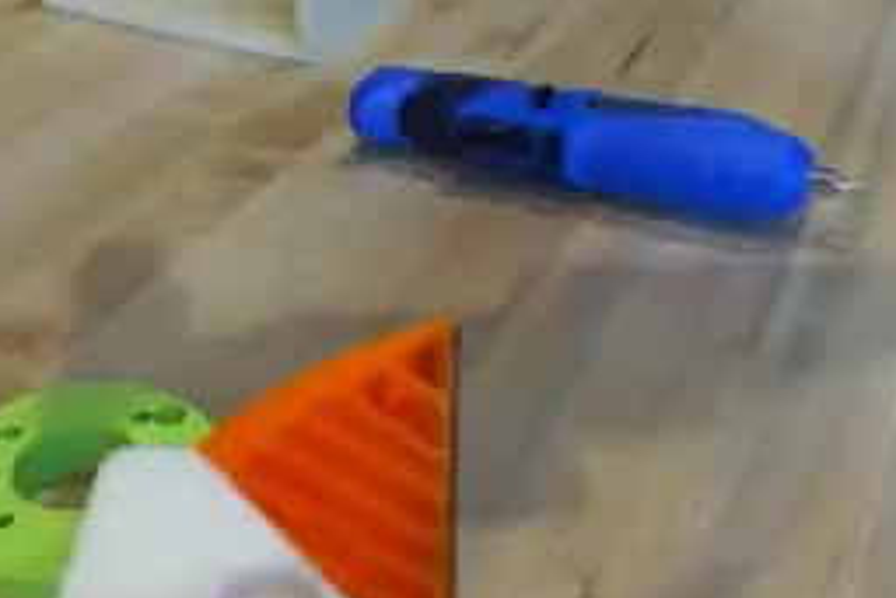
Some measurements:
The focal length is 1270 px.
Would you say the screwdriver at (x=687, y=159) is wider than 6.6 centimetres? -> no
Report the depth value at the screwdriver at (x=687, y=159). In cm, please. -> 52.5 centimetres
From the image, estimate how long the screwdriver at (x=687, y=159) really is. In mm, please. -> 227 millimetres
